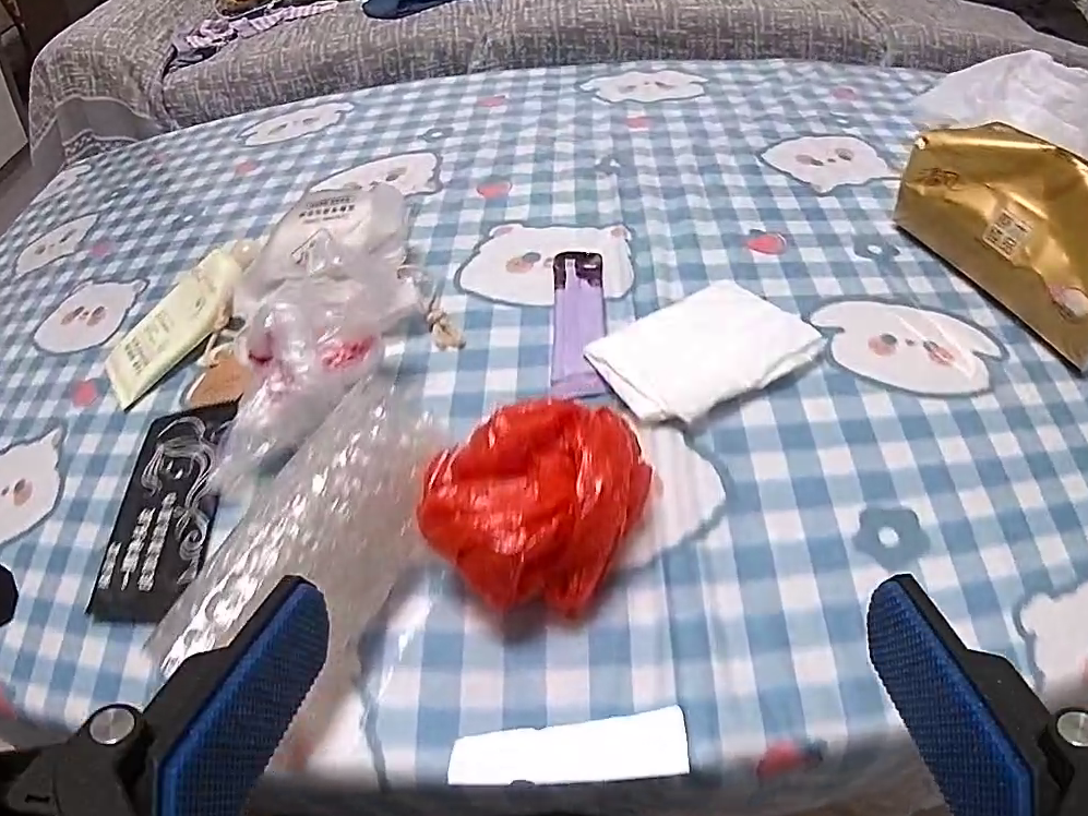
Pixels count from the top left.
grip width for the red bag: 6.5 cm
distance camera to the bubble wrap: 21.6 cm
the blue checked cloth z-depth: 24.0 cm
